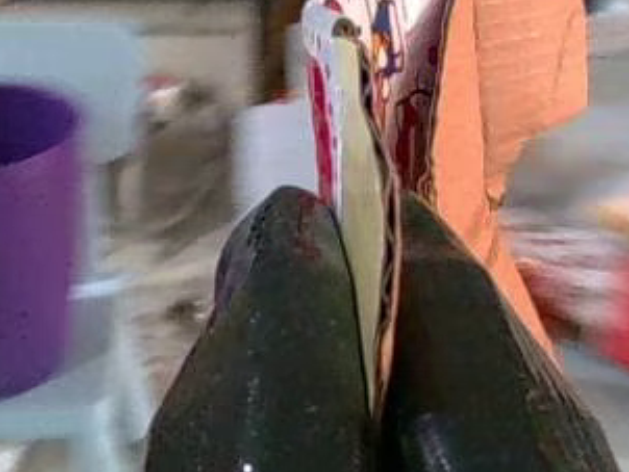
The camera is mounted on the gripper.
Q: Camera-to-point <455, 348> range?
A: approximately 67 millimeters
Q: Give the 3D distance separating point <465, 271> and point <455, 348>.
A: approximately 11 millimeters
Q: depth of point <155, 446>
A: approximately 63 millimeters
Q: distance from camera to point <353, 258>?
A: approximately 77 millimeters
Q: Tell me if point <55, 179> is farther away than point <111, 431>.
A: no
Q: Estimate depth: point <542, 371>.
A: approximately 68 millimeters
